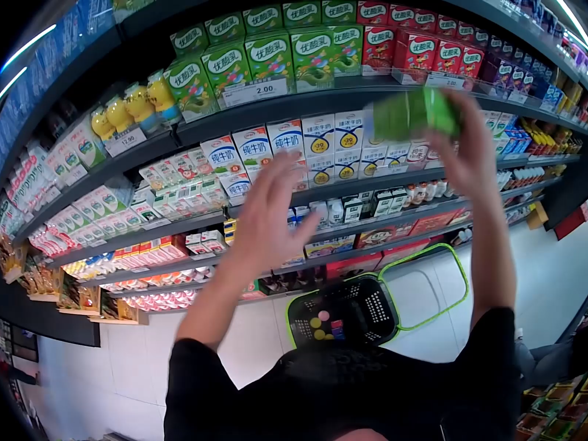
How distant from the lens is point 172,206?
50.8 centimetres

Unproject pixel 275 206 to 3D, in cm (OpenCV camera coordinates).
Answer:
(-2.1, -1.6, 25.5)

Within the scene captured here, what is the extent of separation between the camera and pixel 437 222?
94.9 cm

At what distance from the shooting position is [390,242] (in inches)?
39.87

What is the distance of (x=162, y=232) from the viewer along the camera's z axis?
67.4cm

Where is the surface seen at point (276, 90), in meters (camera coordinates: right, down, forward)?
(-0.032, -0.206, 0.315)

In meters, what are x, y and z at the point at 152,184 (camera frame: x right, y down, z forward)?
(-0.359, -0.092, 0.487)

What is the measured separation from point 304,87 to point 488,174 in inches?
11.66

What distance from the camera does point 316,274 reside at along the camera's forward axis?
1.160 m

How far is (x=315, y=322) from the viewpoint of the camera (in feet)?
3.978

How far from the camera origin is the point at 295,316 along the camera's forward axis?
105.9cm

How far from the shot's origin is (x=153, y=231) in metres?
0.643

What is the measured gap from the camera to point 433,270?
130.9 cm

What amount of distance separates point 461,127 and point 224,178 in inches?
17.85

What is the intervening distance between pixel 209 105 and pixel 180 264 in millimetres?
736
